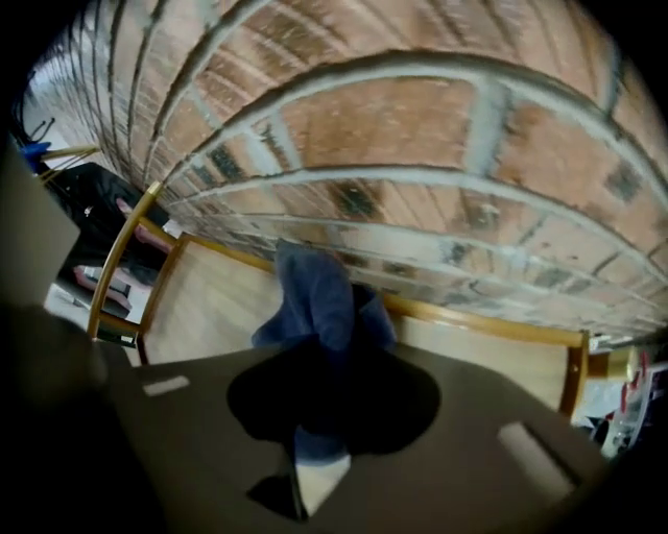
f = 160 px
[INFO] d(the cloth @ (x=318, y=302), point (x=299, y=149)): 109mm
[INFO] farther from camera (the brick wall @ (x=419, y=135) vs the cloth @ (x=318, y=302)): The cloth
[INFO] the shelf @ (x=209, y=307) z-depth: 169mm
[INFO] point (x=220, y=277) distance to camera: 183mm
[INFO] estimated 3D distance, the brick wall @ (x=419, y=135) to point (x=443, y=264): 142mm
